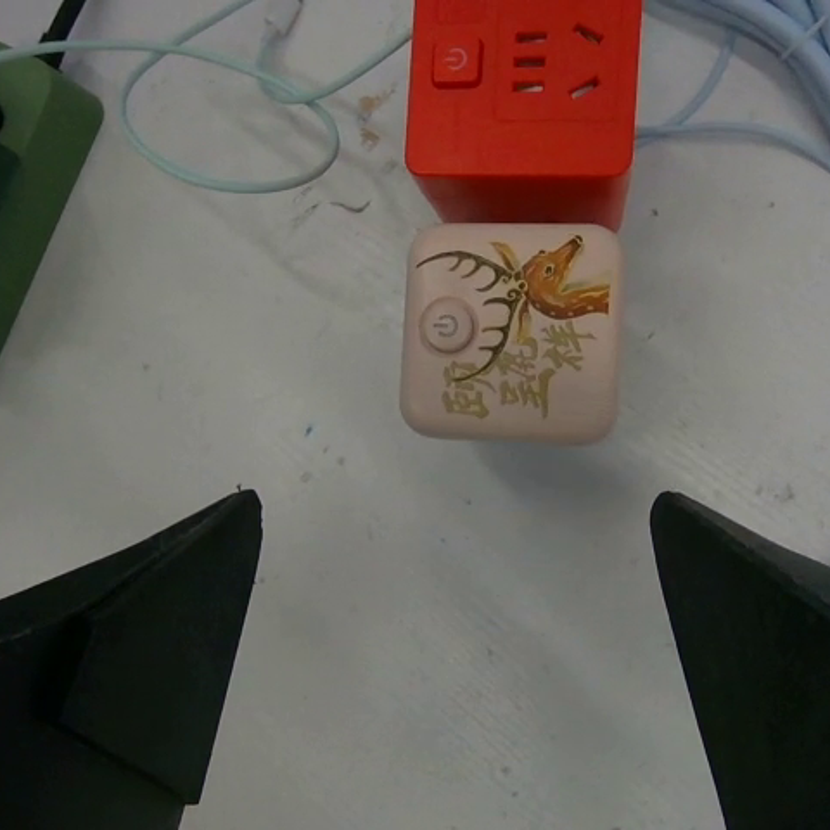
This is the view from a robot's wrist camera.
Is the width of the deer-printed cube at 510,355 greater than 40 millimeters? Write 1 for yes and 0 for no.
1
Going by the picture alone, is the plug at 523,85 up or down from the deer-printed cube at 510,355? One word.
Up
